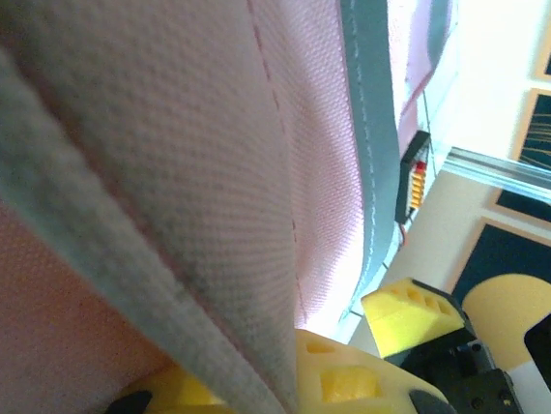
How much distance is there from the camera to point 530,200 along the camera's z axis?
736mm

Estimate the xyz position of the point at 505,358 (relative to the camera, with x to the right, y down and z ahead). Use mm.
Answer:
(398, 262, 668)

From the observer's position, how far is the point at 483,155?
0.77 m

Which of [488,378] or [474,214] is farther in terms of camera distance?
[474,214]

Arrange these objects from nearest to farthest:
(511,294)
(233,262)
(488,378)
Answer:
1. (233,262)
2. (488,378)
3. (511,294)

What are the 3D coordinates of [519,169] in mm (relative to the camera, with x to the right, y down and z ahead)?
(463, -71, 735)

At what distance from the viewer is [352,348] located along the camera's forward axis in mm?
80

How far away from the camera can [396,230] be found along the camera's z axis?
666mm

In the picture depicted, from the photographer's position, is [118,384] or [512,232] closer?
[118,384]

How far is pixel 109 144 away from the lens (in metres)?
0.04

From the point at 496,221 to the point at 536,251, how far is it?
83 millimetres

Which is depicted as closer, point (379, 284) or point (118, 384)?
point (118, 384)

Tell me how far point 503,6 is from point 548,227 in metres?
0.44

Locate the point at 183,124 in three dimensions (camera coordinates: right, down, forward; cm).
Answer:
(-1.2, -1.0, 4.8)

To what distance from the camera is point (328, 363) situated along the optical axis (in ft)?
0.24

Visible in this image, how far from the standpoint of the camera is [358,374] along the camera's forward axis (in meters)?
0.07

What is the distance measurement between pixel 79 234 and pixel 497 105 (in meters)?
0.71

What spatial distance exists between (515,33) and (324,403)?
1.853ft

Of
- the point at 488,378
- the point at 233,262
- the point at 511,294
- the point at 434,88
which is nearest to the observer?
the point at 233,262

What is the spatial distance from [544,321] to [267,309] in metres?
0.21

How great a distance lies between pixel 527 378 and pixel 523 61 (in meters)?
0.45

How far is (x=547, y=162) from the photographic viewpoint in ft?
2.26

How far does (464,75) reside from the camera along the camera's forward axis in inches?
23.30
